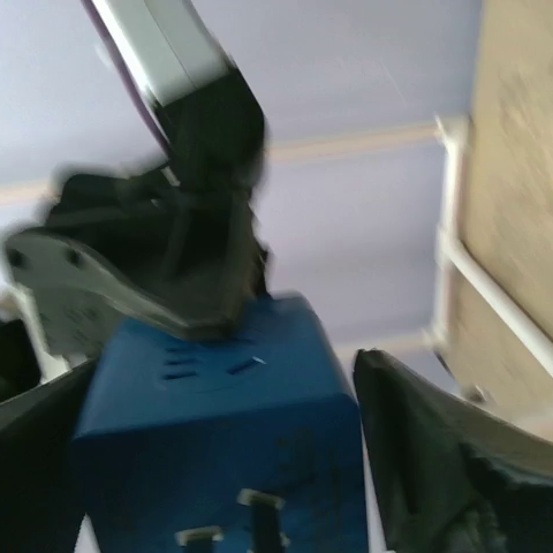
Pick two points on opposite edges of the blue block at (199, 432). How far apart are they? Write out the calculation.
Real span ≈ 5.6 cm
Edge pixels: (73, 441), (359, 422)
Span in the image = √((359 − 73)² + (441 − 422)²) = 287 px
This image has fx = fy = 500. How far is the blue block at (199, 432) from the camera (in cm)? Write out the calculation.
Depth = focal length × real span / span in the image = 500 × 5.6 / 287 = 9.8 cm
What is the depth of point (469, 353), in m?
0.829
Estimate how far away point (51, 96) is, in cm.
67.5
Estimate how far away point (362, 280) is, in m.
0.902
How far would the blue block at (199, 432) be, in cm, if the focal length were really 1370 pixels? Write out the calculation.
Depth = focal length × real span / span in the image = 1370 × 5.6 / 287 = 26.7 cm
